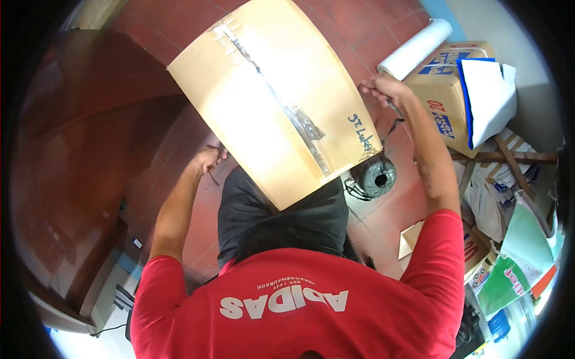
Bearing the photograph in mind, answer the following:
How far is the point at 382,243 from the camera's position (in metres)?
0.934

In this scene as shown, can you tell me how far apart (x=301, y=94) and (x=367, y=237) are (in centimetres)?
82.3

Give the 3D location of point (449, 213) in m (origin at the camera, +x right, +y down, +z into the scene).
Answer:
(0.243, 0.037, 0.199)

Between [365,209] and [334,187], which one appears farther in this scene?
[365,209]

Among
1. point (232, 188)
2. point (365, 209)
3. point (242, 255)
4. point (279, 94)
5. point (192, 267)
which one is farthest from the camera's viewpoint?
point (192, 267)

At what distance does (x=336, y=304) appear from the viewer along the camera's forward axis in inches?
8.30

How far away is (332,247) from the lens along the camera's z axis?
1.585ft

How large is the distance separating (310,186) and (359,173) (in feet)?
0.902

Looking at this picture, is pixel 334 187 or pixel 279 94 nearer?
pixel 279 94

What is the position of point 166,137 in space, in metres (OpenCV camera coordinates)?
(-0.488, -0.201, 0.579)

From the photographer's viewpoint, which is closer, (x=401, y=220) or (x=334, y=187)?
(x=334, y=187)

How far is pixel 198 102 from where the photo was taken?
1.043ft

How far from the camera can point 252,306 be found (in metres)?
0.213

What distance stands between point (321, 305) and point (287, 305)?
4.5 centimetres

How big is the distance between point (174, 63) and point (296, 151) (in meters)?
0.344

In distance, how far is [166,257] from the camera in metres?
0.250

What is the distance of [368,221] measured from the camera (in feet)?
2.713

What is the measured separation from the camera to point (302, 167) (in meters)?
0.398

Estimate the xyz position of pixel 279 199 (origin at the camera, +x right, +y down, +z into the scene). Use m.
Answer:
(-0.025, 0.024, 0.433)

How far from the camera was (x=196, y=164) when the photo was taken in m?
0.435

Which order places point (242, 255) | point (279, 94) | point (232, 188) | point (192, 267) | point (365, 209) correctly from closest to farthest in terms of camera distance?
point (279, 94) < point (242, 255) < point (232, 188) < point (365, 209) < point (192, 267)

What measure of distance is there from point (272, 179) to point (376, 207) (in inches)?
23.20

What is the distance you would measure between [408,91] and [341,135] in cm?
18.2
